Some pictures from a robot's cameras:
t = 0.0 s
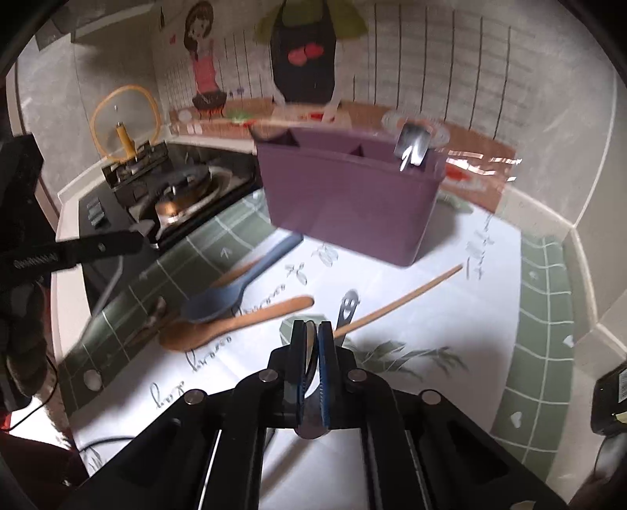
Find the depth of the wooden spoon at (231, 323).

Depth: 8.1 inches.

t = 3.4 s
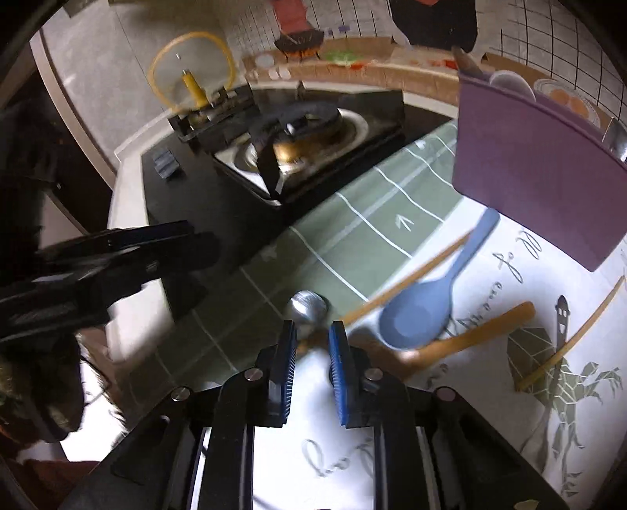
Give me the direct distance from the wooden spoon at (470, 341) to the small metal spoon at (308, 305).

It comes to 4.1 inches.

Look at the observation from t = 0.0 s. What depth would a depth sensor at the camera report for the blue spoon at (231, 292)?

Maybe 9.1 inches.

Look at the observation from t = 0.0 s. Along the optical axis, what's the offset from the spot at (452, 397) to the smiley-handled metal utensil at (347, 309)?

Looks like 2.6 inches.

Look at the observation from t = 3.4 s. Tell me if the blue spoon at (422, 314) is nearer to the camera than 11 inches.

Yep.

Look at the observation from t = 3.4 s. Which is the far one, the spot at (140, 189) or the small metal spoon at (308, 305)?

The spot at (140, 189) is further away.

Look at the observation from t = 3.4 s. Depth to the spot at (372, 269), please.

Close to 6.4 inches.

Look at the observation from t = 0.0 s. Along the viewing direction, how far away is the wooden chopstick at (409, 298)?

Estimated at 8.5 inches.

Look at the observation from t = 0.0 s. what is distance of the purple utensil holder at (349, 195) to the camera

It's about 8.3 inches away.

